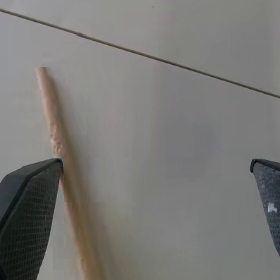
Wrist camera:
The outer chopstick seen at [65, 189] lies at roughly 11.3 cm from the camera.
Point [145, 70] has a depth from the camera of 13.8 cm.
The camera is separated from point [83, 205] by 11.2 cm.
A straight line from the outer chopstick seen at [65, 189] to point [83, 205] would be 1.0 cm long.
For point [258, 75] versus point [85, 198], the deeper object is point [258, 75].
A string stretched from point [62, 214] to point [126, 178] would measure 3.0 cm.
